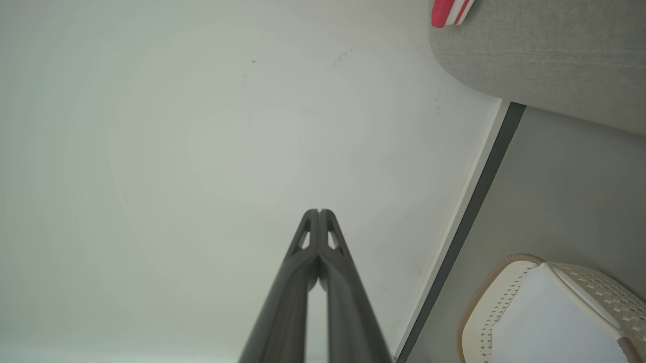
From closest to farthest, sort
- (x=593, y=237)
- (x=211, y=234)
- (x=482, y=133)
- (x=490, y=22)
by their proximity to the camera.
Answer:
(x=490, y=22) < (x=593, y=237) < (x=482, y=133) < (x=211, y=234)

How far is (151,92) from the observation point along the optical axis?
474 millimetres

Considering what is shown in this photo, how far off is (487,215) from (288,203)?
0.522 meters

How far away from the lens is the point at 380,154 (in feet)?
1.882

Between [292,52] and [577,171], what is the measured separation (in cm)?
57.0

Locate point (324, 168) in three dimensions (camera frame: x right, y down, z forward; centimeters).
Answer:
(0.5, -7.7, 58.1)

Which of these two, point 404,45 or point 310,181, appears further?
point 310,181

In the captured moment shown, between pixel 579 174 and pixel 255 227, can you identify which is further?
pixel 255 227

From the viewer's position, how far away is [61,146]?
50.3 cm

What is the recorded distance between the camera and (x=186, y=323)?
81.7 cm

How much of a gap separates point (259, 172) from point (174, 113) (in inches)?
8.12

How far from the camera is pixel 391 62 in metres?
0.481

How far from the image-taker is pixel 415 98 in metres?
0.517

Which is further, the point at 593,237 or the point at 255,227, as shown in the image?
the point at 255,227

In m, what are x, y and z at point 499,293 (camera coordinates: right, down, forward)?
(0.338, 0.178, 0.455)

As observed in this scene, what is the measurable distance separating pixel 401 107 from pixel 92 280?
3.180 ft

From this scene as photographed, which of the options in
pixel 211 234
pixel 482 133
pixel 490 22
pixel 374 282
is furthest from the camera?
pixel 374 282

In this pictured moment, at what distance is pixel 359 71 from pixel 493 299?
1.704ft

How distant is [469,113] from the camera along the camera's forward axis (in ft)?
1.773

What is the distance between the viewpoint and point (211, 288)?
746 mm

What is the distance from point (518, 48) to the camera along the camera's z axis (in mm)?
198

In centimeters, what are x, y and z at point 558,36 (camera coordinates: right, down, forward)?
(16.7, -11.6, 16.1)

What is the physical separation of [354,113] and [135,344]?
108.1 cm
